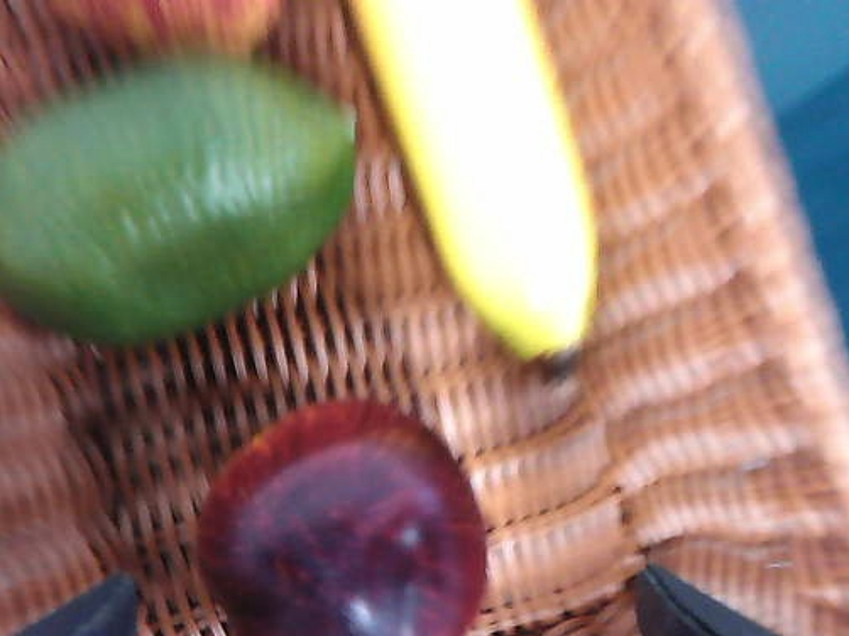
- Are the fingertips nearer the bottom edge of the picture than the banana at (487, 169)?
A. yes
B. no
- A
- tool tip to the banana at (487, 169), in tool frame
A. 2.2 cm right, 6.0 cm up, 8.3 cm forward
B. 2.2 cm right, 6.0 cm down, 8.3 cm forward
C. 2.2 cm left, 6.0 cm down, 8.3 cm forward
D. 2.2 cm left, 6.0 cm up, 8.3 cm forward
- A
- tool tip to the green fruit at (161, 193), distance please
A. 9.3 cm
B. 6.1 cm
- A
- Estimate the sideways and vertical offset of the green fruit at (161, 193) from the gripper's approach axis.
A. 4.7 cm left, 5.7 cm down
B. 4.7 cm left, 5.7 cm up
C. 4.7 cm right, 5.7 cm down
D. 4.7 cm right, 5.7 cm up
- B
